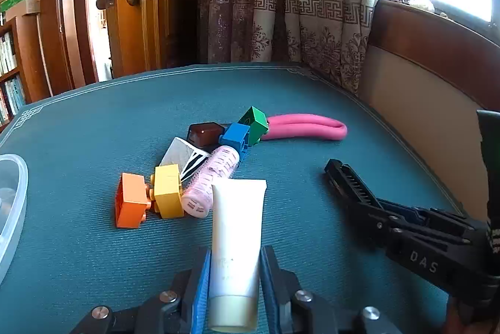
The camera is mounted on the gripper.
To approach the cream tube from the side facing the orange block at pixel 132,200, do I come in from the left or right, in the camera view? Left
If the orange block at pixel 132,200 slides left in the image, does the sideways gap between it and the cream tube get smaller? No
